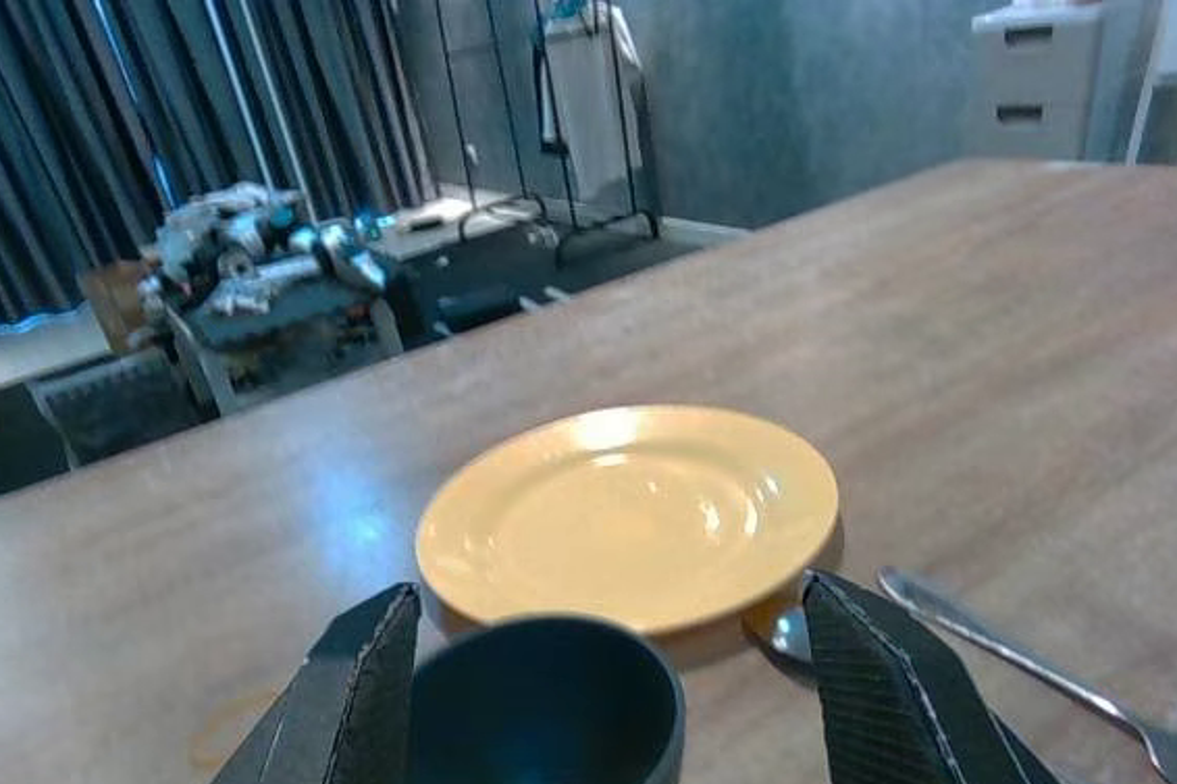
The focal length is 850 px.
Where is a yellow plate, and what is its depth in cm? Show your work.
Location: (654, 518)
Edge pixels: (423, 518), (834, 518)
Size in pixels = 834 − 423 = 411 px
Real size ≈ 19.7 cm
Distance = focal length × real size / size in pixels = 850 × 19.7 / 411 = 40.7 cm
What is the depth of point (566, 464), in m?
0.47
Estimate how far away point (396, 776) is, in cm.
9.3
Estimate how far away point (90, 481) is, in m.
0.59
